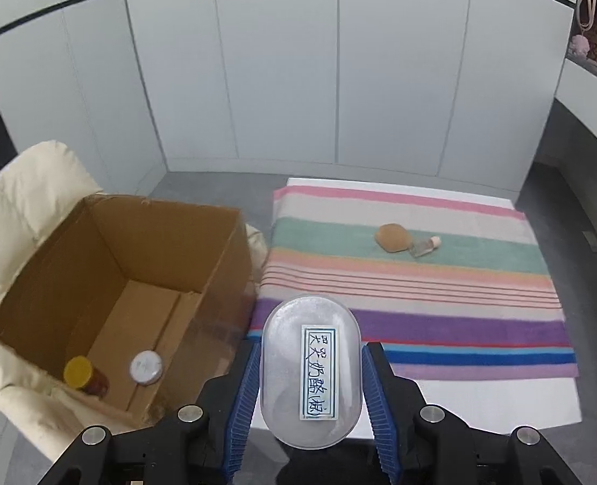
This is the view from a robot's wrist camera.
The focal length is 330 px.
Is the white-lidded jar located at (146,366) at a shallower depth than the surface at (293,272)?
Yes
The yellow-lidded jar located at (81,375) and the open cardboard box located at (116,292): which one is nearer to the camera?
The yellow-lidded jar is closest.
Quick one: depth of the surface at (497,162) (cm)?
Around 126.0 cm.
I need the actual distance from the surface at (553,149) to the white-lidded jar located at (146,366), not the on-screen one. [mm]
My estimate is 2349 mm.
